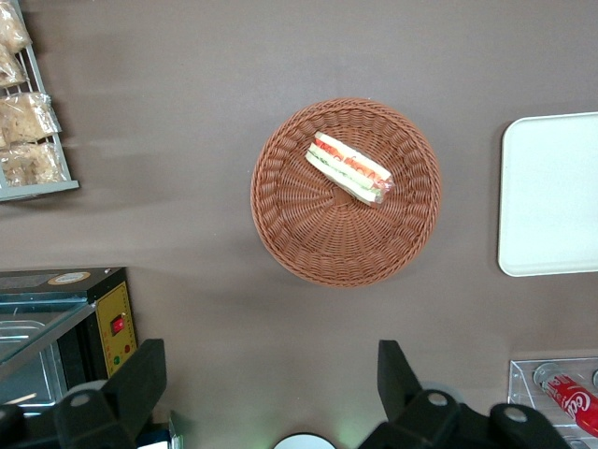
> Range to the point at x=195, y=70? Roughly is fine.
0.58 m
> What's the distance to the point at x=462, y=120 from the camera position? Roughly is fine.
0.58 m
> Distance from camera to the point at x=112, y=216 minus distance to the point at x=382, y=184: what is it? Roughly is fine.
0.16 m
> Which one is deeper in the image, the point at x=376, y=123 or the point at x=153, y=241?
the point at x=153, y=241
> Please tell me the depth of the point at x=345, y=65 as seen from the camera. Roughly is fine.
0.57 m
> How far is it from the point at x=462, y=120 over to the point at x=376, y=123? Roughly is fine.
0.15 m
